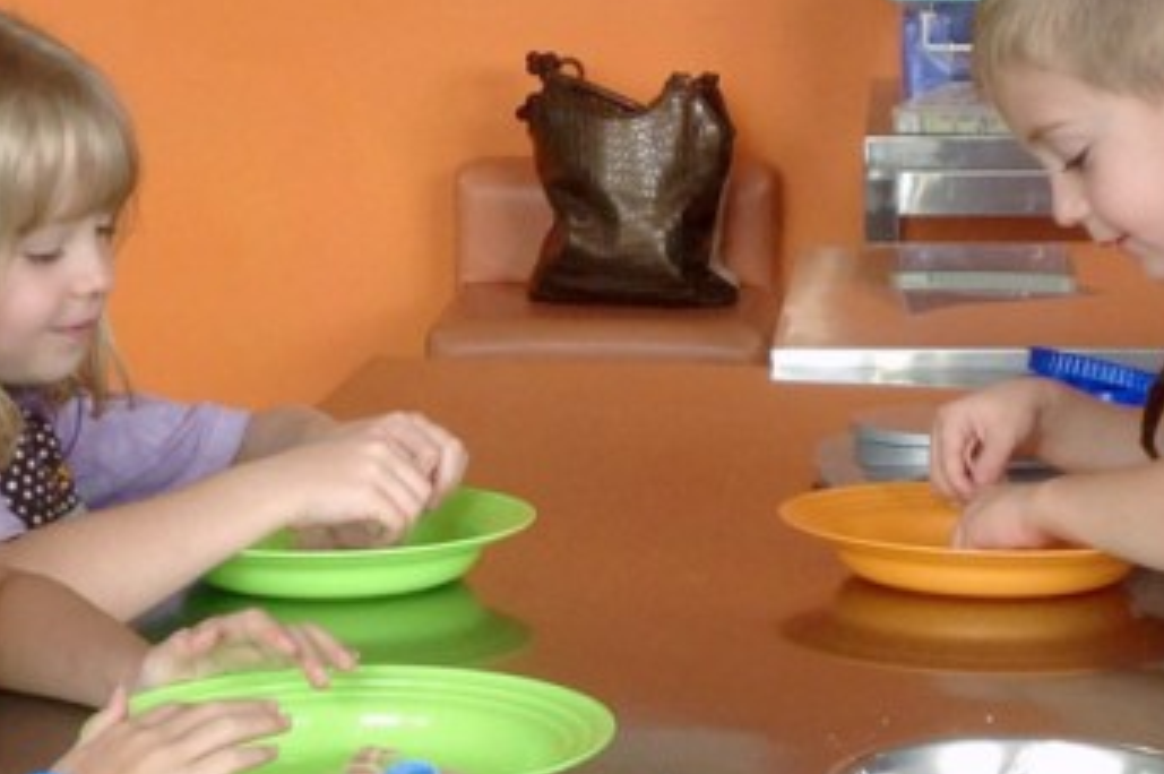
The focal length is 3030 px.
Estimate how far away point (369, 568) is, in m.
1.780
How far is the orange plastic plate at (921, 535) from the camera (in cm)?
176.8
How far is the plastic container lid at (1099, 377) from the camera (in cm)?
227.0
